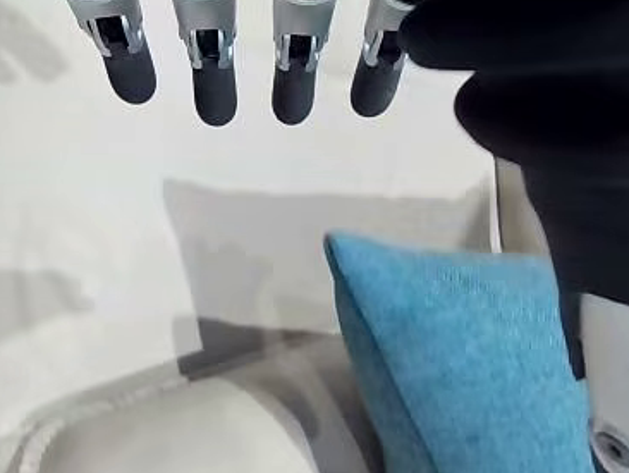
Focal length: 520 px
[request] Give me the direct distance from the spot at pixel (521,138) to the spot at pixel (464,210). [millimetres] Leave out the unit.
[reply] 367
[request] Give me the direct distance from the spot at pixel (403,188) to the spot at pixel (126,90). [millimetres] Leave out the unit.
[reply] 249
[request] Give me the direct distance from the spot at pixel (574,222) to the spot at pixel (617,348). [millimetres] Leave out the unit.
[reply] 23
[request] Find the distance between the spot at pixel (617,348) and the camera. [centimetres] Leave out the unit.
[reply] 7.9
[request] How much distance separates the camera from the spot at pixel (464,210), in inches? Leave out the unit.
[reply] 16.6
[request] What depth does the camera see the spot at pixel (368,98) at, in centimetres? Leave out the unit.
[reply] 16.7
